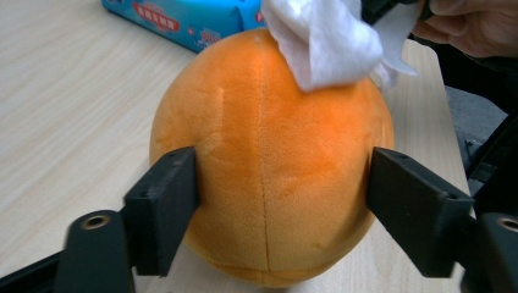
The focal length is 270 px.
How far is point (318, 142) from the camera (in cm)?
8.4
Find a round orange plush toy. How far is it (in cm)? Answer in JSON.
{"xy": [282, 141], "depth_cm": 8.3}
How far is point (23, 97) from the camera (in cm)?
20.9
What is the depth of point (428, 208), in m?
0.068
